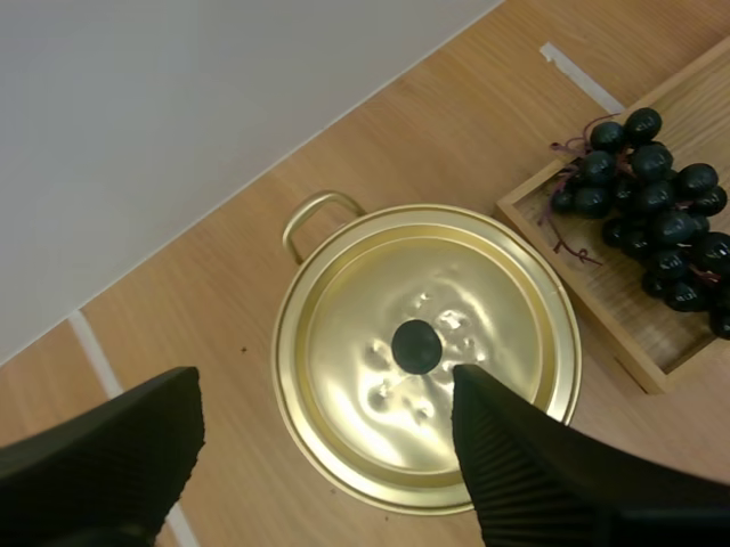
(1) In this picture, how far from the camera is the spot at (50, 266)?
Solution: approximately 31.8 cm
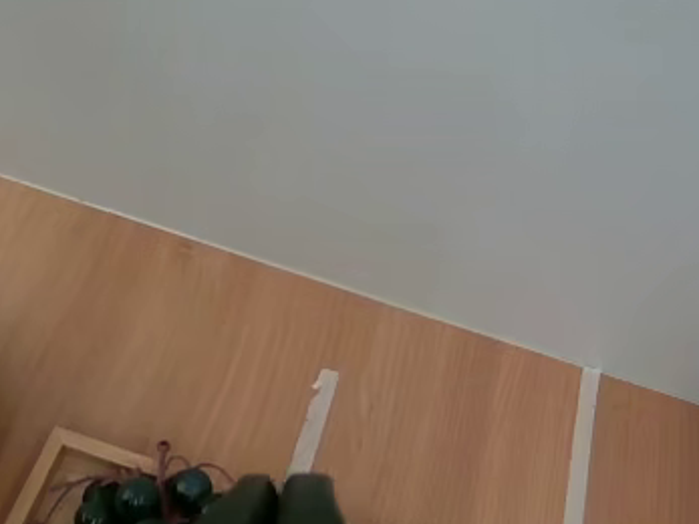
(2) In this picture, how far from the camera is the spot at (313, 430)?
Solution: approximately 45.9 cm
